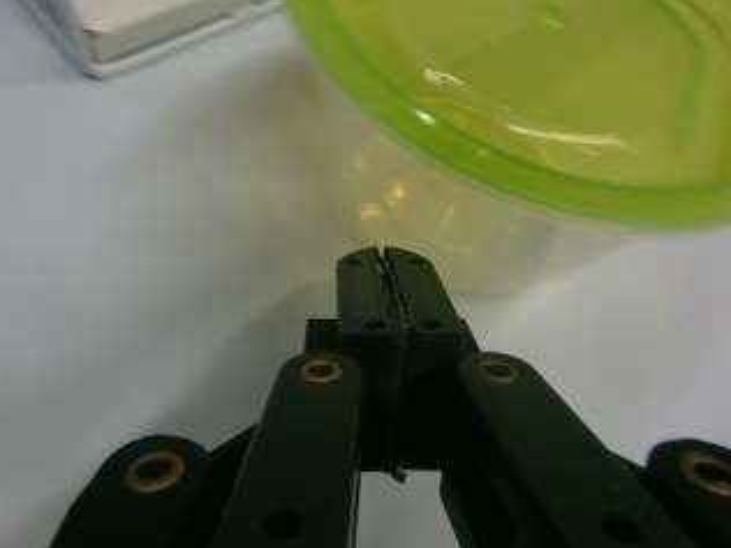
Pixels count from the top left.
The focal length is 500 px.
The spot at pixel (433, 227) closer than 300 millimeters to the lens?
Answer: Yes
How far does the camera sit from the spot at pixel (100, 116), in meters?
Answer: 0.141 meters
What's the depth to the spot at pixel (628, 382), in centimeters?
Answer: 13.4 centimeters
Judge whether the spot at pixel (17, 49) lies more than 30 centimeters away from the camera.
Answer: No
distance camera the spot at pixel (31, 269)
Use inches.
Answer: 4.6 inches
